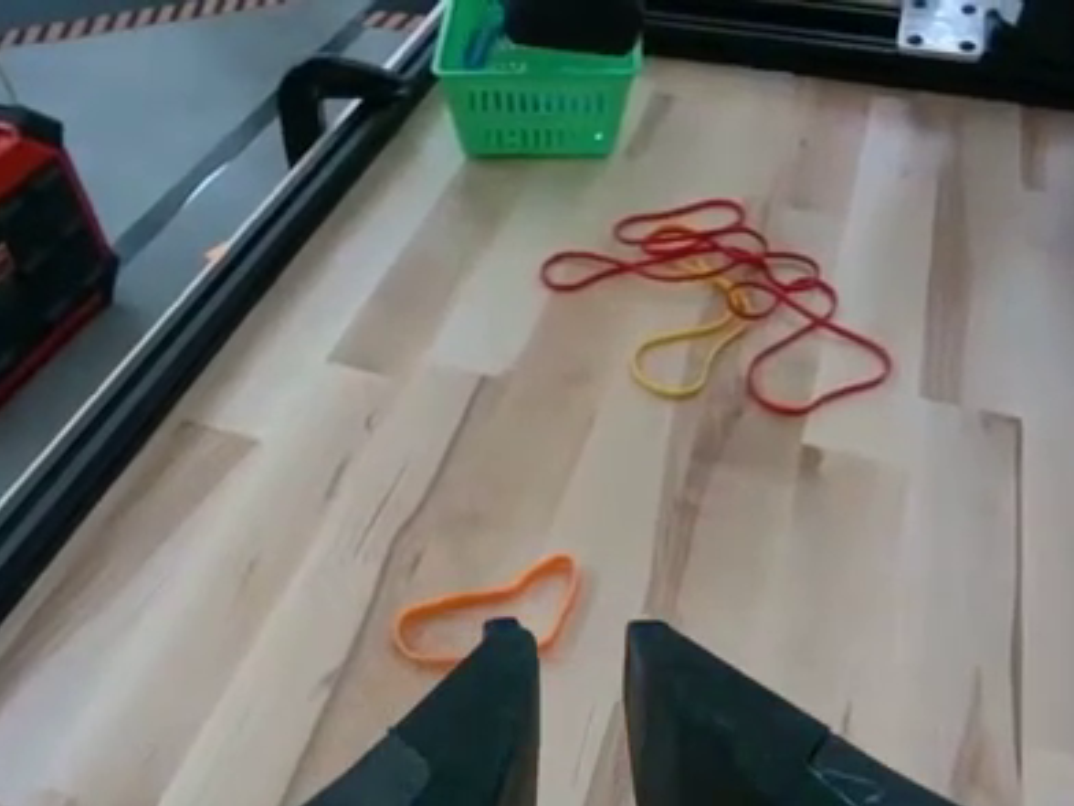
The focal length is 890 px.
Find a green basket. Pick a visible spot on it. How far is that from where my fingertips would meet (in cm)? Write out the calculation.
Where the fingertips would meet: pixel (583, 657), depth ~ 11.0 cm
Green basket: pixel (538, 105), depth ~ 48.9 cm
Forward = object depth - fingertip depth = 48.9 - 11.0 = 37.9 cm
Right of the fingertips ~ 1.1 cm
Down from the fingertips ~ -23.8 cm
Total distance = sqrt(forward**2 + right**2 + down**2) = sqrt(37.9**2 + 1.1**2 + (-23.8)**2) = 44.8 cm
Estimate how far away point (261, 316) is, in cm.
44.1
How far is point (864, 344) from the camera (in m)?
0.411
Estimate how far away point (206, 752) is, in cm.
30.0
